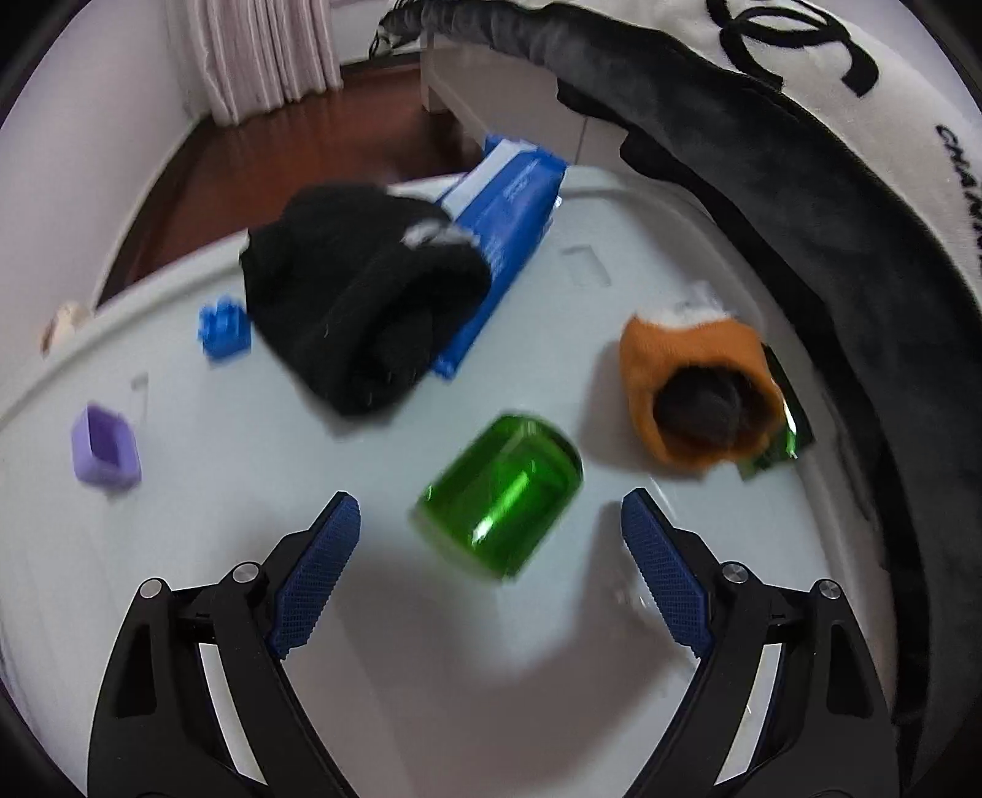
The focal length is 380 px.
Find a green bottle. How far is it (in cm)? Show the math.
Position in the image: (501, 495)
Endpoints: (456, 458), (552, 528)
Span in the image = sqrt((552 - 456)^2 + (528 - 458)^2) = 119 px
Actual span ≈ 3.5 cm
Distance = focal length * actual span / span in the image = 380 * 3.5 / 119 = 11.2 cm
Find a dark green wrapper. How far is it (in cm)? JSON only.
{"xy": [792, 430], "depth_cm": 11.5}
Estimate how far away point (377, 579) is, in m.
0.11
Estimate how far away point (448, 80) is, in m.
0.65
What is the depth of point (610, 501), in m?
0.12
